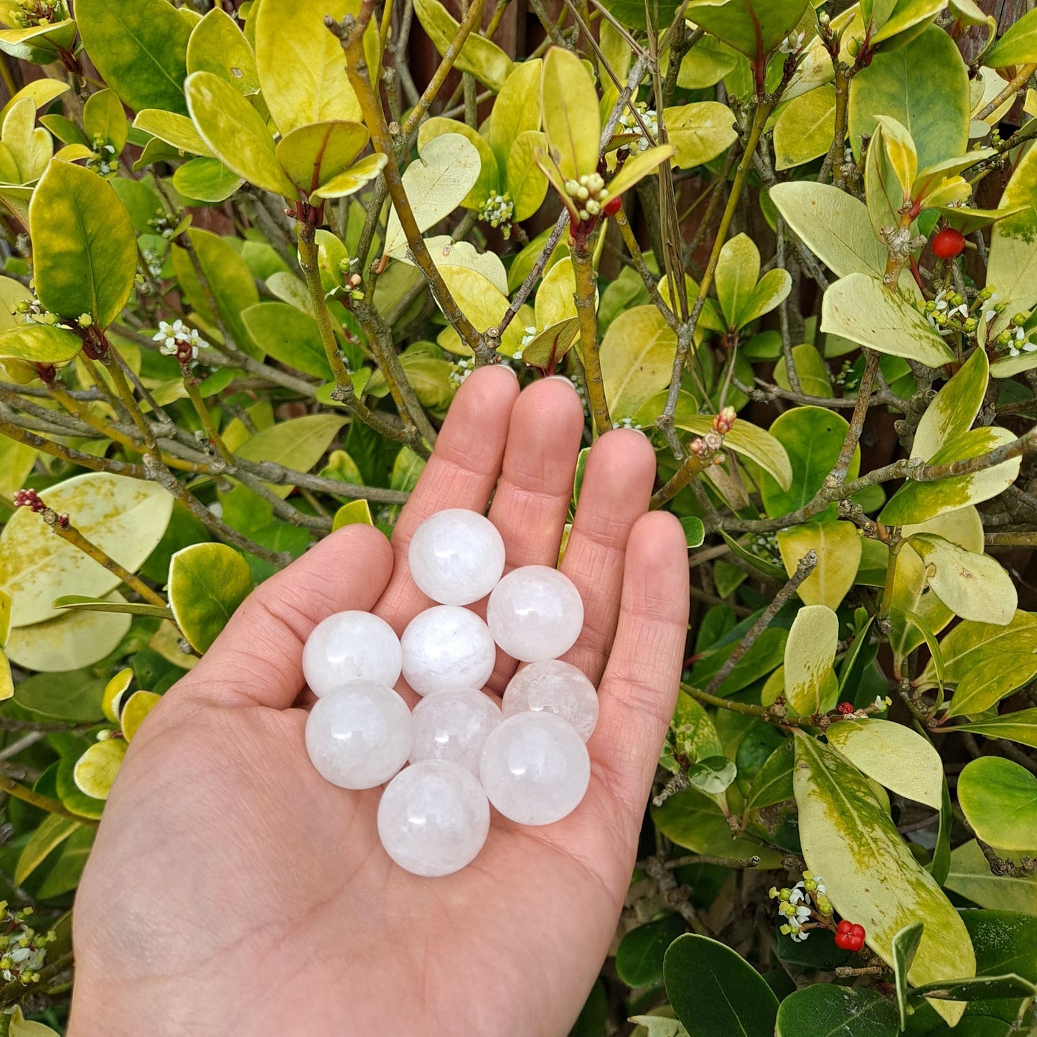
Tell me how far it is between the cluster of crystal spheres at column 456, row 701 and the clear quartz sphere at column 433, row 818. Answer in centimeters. 3.1
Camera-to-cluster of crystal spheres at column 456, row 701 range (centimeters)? 25.0
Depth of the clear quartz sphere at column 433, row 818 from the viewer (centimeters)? 22.5
